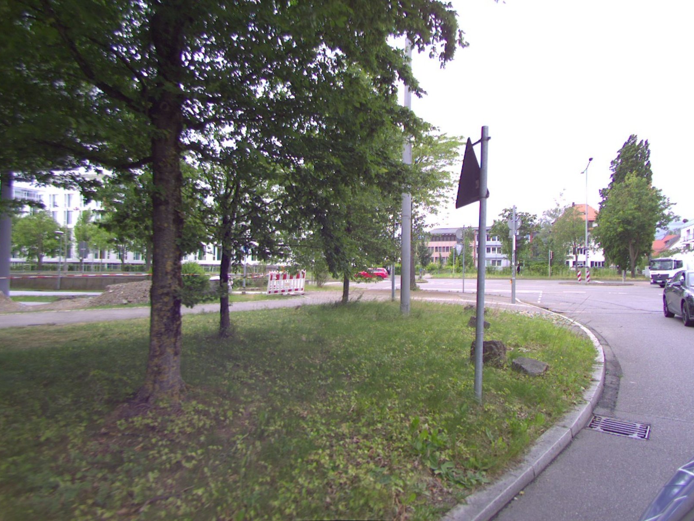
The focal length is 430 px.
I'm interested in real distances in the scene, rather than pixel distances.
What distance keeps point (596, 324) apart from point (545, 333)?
14.6ft

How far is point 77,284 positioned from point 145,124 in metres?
31.8

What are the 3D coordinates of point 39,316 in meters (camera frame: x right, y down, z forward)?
(-8.54, 1.49, 11.95)

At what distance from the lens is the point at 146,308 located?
46.3ft

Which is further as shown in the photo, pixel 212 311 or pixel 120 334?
pixel 212 311

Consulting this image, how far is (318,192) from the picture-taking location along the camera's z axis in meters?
6.23

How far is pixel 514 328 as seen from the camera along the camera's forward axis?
9.07 meters

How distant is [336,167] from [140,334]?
567 cm

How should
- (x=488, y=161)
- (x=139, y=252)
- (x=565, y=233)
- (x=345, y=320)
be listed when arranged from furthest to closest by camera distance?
(x=565, y=233)
(x=139, y=252)
(x=345, y=320)
(x=488, y=161)

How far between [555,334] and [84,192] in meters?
8.54

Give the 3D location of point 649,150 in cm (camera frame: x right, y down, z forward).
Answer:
(3878, -1362, 5517)

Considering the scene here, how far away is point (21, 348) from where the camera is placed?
7.19 m

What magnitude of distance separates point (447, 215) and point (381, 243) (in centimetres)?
1550

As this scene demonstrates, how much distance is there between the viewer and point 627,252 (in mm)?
55749

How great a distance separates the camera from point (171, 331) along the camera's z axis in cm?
853

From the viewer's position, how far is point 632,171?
5411cm

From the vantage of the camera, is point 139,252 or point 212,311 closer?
point 212,311

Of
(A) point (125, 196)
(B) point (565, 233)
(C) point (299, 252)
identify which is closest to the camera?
(C) point (299, 252)

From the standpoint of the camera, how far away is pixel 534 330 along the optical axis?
8901 mm

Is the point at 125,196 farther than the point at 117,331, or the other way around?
the point at 125,196

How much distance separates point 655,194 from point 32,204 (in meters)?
55.4

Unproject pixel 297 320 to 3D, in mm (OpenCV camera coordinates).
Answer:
(-1177, 1373, 10254)

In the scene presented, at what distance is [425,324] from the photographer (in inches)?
361
